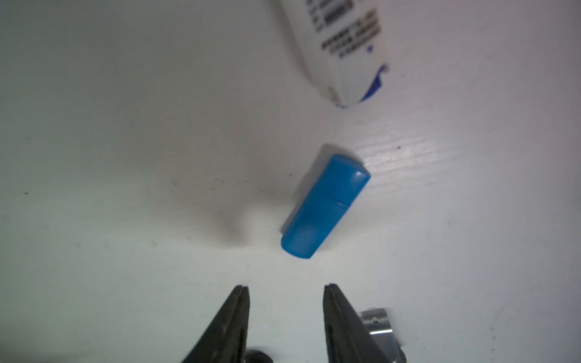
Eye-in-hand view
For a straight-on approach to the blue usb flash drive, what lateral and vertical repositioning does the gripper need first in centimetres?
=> Jog 1.6 cm to the right and 3.9 cm up.
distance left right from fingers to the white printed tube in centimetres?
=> Around 1.2 cm to the right.
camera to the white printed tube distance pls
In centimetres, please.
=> Close to 4.7 cm.
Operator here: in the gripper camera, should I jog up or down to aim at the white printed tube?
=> Shift up.
